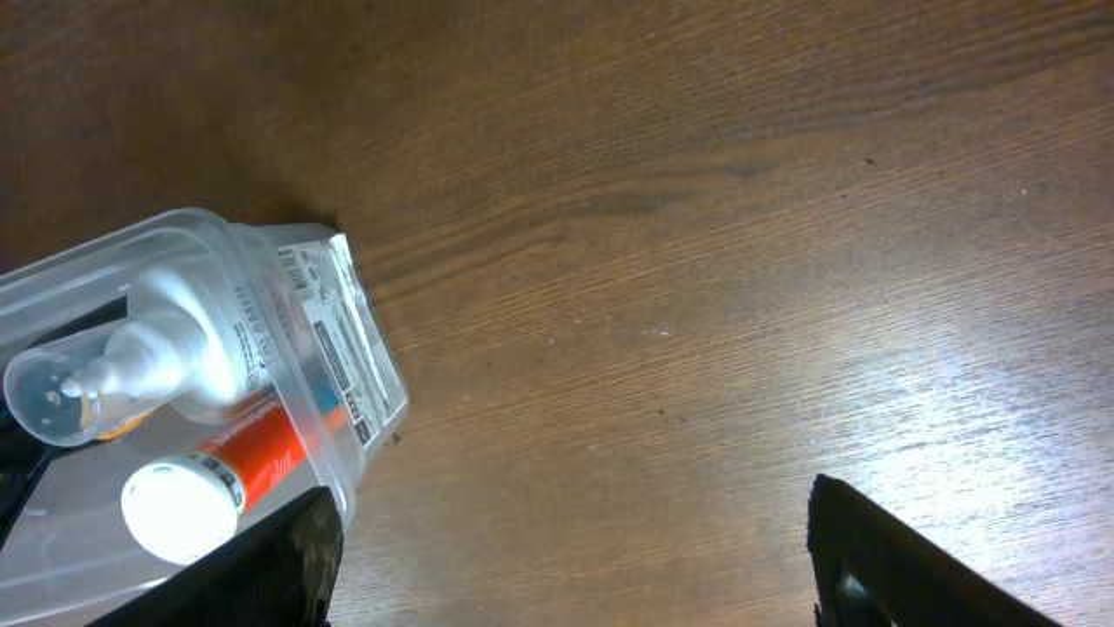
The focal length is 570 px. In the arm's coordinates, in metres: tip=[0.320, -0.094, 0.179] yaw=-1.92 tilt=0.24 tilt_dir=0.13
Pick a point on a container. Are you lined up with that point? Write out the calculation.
Container: at (79, 566)
Spot straight below the gripper: (598, 301)
Gap right in the picture ≈ -0.335 m
Gap up in the picture ≈ -0.186 m
Picture right, in the arm's axes = (cos(yaw), sin(yaw)) = (cos(-1.92), sin(-1.92)) = (-0.342, -0.940)
Picture up, in the arm's axes = (-sin(yaw), cos(yaw)) = (0.940, -0.342)
Move = gap right × picture right + gap up × picture up = -0.335 × (-0.342, -0.940) + (-0.186) × (0.940, -0.342) = (-0.060, 0.379) m
Target = tip + move = (0.320, -0.094) + (-0.060, 0.379) = (0.260, 0.285) m
Length of the move = √((-0.060)² + 0.379²) = 0.384 m
Lined up (within 0.02 m)? 0.384 ≥ 0.02, so no
